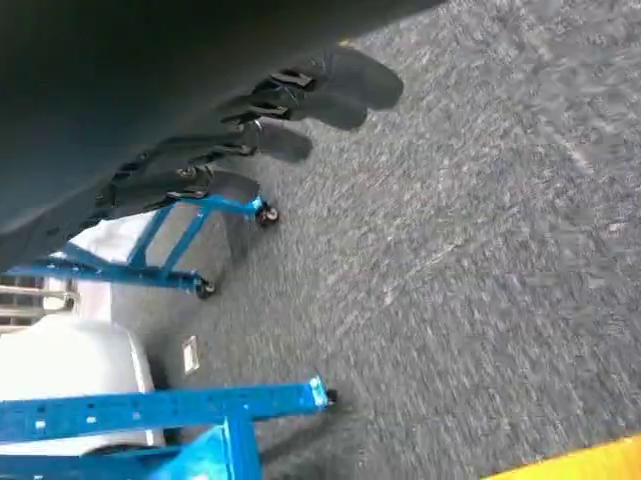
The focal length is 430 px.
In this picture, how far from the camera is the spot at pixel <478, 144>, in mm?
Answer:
445 millimetres.
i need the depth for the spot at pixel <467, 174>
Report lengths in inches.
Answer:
17.8 inches.
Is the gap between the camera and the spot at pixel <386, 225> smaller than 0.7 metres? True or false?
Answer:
True.
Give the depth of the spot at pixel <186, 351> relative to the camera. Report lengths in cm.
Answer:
90.6 centimetres.
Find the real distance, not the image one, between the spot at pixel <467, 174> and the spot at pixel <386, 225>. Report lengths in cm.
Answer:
11.7 centimetres.
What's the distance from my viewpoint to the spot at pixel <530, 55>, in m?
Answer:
0.408 metres.
